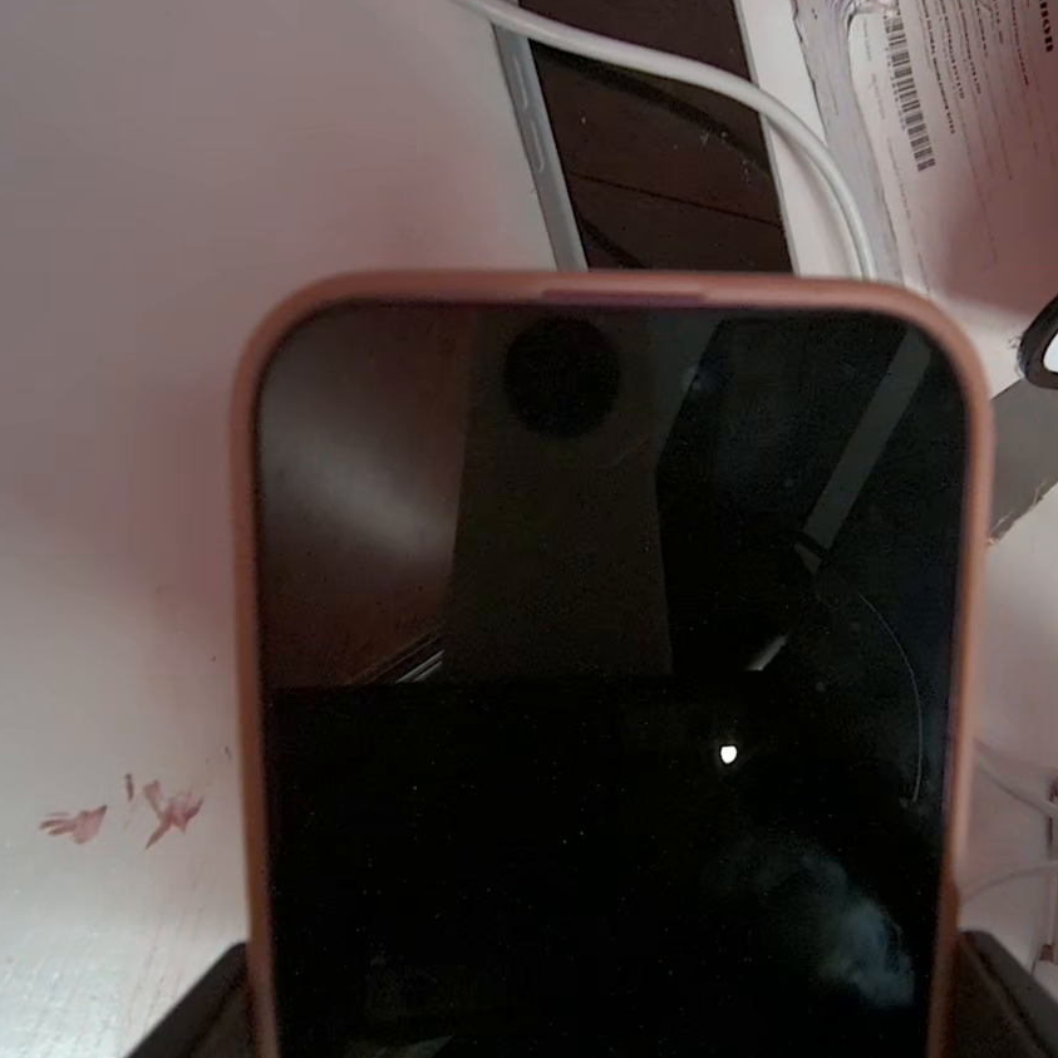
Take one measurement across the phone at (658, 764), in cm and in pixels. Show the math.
Actual size ≈ 6.9 cm
Edges: (242, 764), (959, 764)
Size in pixels = 959 − 242 = 717 px
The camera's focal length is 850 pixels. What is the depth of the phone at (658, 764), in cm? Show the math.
Distance from the camera = focal length × actual size ÷ size in pixels = 850 × 6.9 ÷ 717 = 8.2 cm
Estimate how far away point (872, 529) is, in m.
0.080
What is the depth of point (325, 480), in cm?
7.7
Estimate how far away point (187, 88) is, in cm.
16.4
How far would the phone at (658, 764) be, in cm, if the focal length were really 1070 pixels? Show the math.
Distance from the camera = focal length × actual size ÷ size in pixels = 1070 × 6.9 ÷ 717 = 10.3 cm
